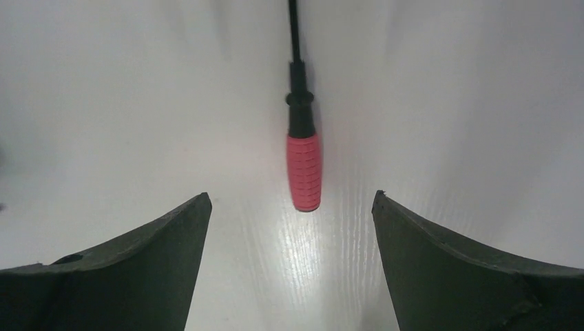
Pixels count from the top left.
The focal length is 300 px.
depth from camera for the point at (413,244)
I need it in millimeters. about 99 millimetres
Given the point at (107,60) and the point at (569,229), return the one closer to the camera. the point at (107,60)
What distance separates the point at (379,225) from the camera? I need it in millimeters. about 137 millimetres
